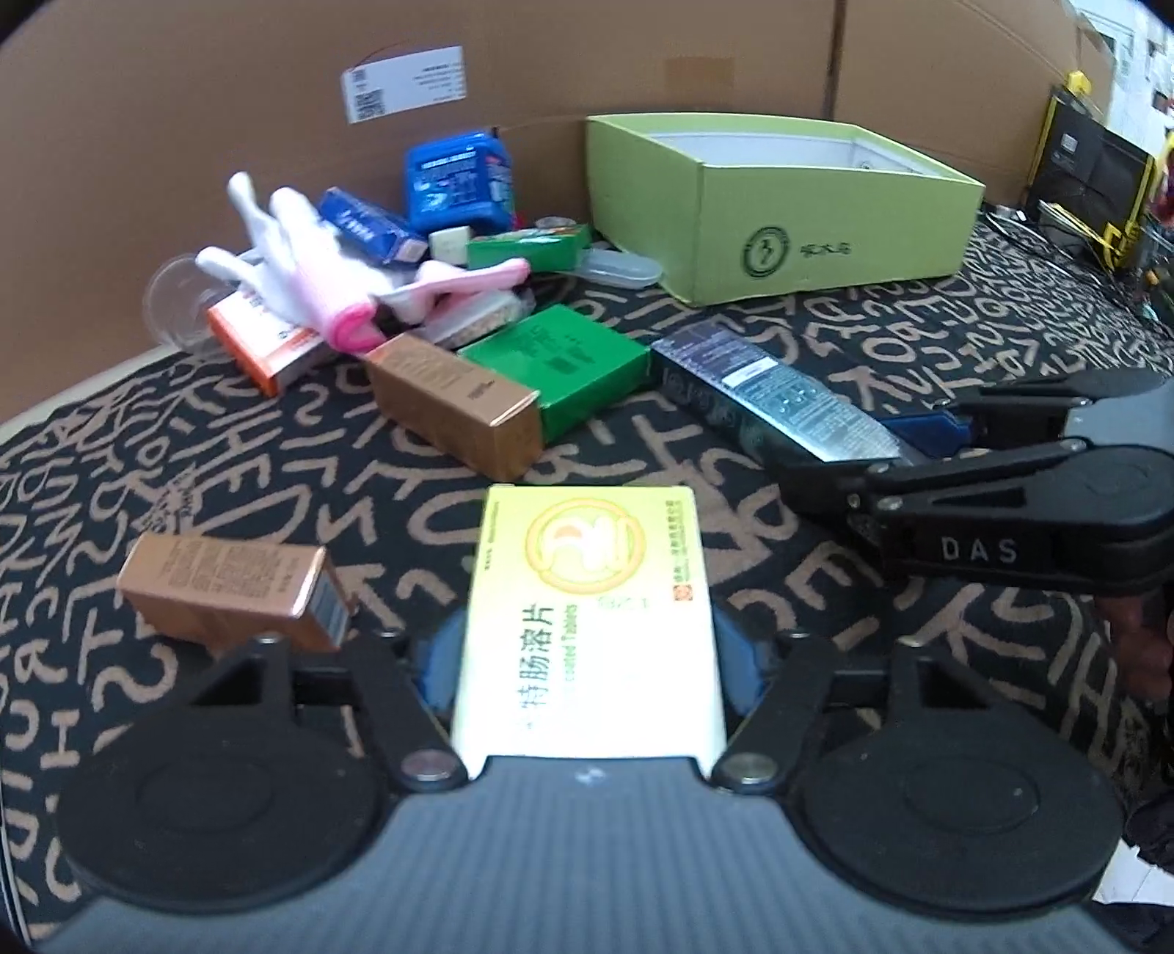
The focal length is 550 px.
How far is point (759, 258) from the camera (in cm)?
29.0
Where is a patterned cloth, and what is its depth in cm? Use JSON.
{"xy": [181, 448], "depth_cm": 22.1}
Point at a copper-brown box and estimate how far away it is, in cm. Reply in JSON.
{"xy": [470, 412], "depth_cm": 18.9}
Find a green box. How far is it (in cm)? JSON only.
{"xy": [743, 207], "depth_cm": 26.2}
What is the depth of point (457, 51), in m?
0.275
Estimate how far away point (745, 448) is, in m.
0.214
